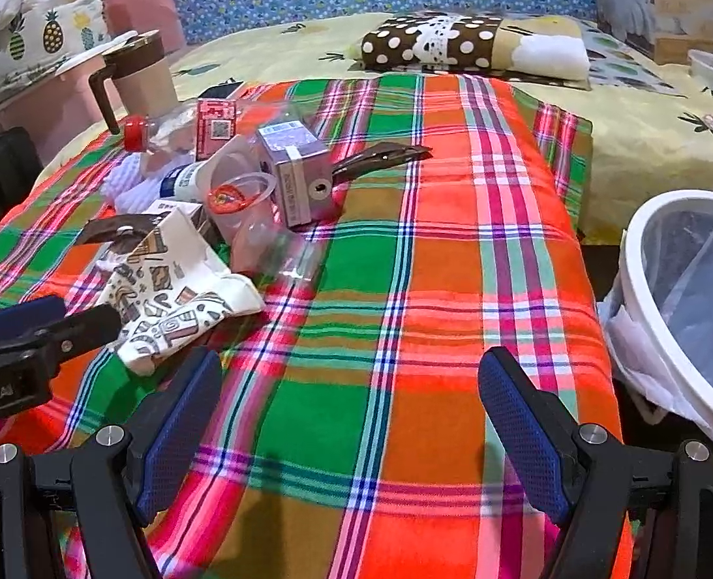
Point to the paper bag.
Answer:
(173, 291)

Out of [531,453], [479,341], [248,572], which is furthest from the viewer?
[479,341]

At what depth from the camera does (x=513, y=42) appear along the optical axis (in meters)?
0.612

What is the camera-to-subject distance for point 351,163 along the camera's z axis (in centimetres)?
30.2

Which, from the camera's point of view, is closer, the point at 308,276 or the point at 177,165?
the point at 308,276

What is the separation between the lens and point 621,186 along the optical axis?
0.508 meters

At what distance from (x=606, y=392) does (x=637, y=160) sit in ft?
1.644

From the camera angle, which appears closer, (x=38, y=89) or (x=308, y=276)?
(x=308, y=276)

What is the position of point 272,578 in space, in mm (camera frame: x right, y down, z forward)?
(-29, 105, 116)

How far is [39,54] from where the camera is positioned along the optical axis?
0.714m

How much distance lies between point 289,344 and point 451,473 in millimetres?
101

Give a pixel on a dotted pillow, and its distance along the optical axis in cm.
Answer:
[462, 46], 65.1 cm

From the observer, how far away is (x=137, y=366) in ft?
0.571

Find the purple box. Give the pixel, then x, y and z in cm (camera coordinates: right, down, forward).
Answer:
(296, 176), at (-3.7, -7.0, 24.1)

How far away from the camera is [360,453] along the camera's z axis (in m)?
0.157

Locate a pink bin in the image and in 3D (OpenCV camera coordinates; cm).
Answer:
(51, 103), at (-91.3, -53.2, 84.7)

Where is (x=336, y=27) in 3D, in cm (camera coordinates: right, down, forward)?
(-6.1, -84.0, 110.1)

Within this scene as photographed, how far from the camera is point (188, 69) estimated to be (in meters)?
1.032

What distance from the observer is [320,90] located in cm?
43.4

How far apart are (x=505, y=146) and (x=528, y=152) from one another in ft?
0.081

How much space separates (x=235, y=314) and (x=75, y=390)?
111 millimetres
